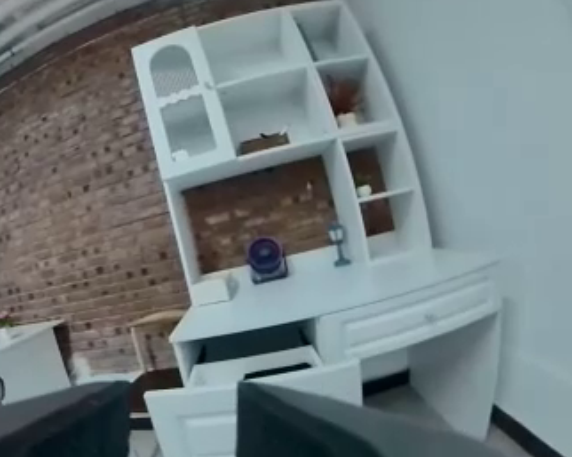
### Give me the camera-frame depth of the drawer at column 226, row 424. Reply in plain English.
Depth: 409 millimeters.

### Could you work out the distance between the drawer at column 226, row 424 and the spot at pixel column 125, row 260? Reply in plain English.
Somewhere around 1097 millimeters.

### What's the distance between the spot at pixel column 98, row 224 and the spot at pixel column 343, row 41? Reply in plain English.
The distance is about 1590 millimeters.

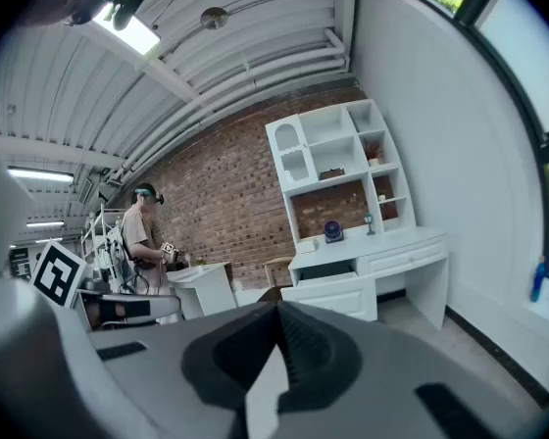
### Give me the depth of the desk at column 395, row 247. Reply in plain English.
Depth: 665 millimeters.

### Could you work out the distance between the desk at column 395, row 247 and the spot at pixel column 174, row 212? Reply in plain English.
Somewhere around 2452 millimeters.

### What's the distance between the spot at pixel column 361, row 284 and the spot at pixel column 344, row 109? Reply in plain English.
The distance is about 1386 millimeters.

